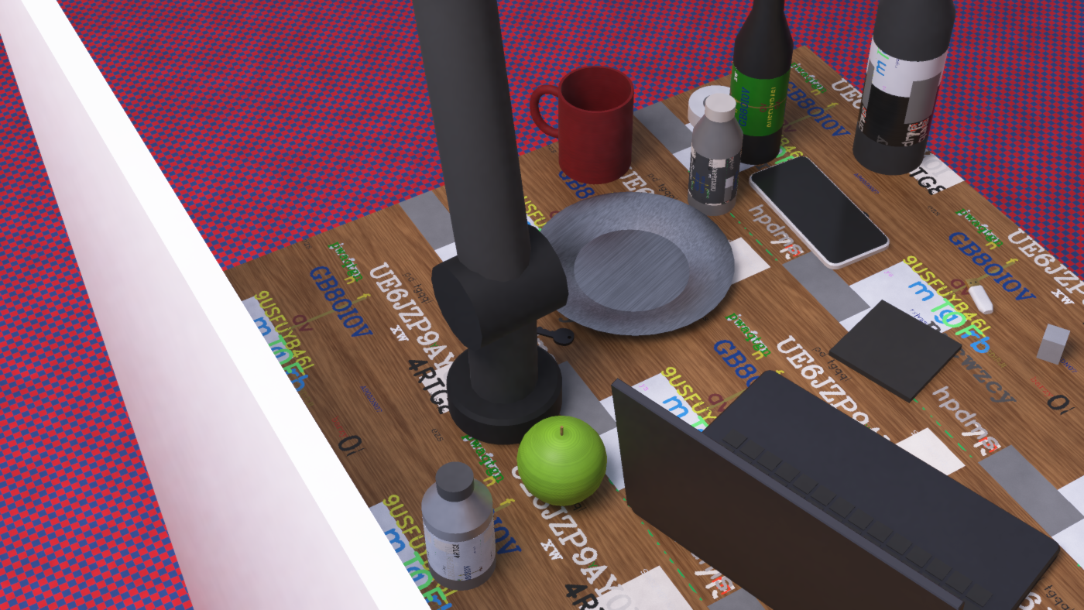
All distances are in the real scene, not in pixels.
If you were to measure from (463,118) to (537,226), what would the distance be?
16.56 inches

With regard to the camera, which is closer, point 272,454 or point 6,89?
point 272,454

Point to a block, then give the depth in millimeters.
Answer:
(1053,344), 1390 millimeters

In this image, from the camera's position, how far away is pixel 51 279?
2740 millimetres

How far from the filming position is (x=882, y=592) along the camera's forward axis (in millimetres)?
1062

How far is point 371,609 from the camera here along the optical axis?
692mm

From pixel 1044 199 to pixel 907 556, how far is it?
1.786 m

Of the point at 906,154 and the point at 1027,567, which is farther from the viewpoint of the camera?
the point at 906,154

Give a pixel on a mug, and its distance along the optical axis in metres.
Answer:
(591, 133), 1.537 metres

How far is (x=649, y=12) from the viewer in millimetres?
3286

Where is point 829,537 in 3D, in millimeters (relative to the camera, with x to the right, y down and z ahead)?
(204, 165, 1060)

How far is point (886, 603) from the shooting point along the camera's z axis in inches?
42.06

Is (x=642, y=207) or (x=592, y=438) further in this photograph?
(x=642, y=207)

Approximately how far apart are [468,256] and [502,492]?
0.739ft

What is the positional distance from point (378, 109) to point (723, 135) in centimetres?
168.3

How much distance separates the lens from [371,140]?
2.999 m

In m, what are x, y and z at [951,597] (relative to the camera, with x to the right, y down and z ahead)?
(0.276, 0.197, 1.006)

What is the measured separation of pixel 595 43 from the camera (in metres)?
3.211

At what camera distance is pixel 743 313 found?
1455 millimetres
